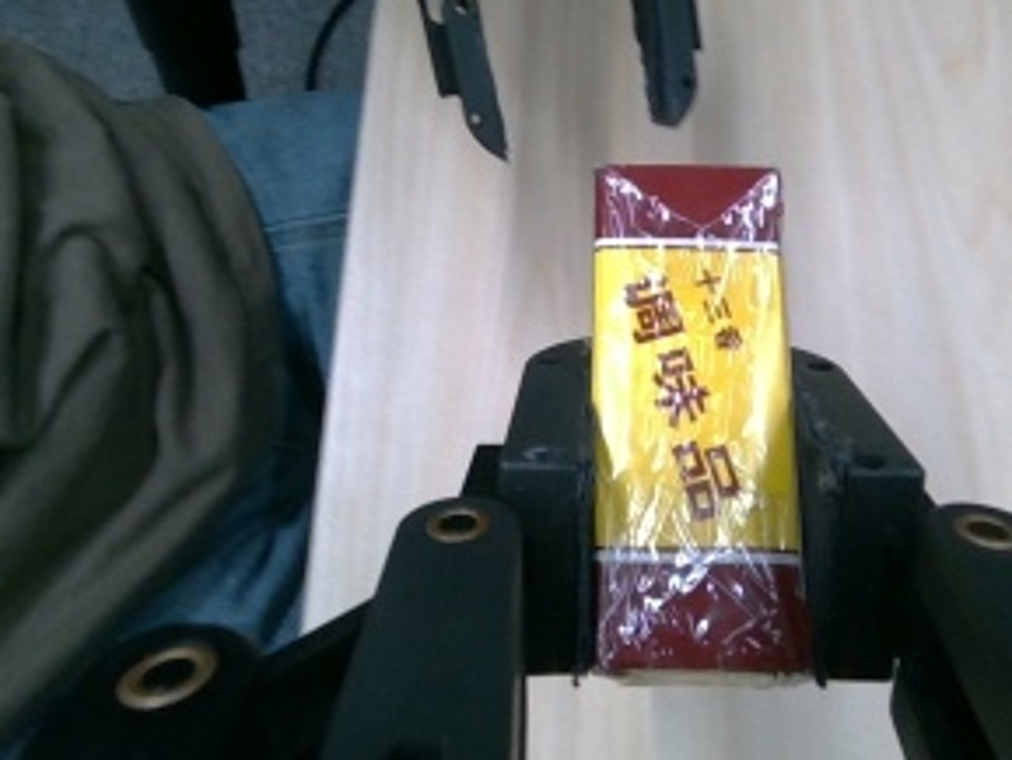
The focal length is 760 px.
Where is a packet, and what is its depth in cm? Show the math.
Location: (702, 614)
Opposite edges: (600, 424), (789, 422)
Size in pixels = √((789 − 600)² + (424 − 422)²) = 189 px
Actual size ≈ 2.1 cm
Distance = focal length × actual size / size in pixels = 760 × 2.1 / 189 = 8.4 cm
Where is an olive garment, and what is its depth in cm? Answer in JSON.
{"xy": [68, 302], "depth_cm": 29.0}
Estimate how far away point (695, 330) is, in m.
0.089
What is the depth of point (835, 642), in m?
0.076
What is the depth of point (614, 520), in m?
0.082
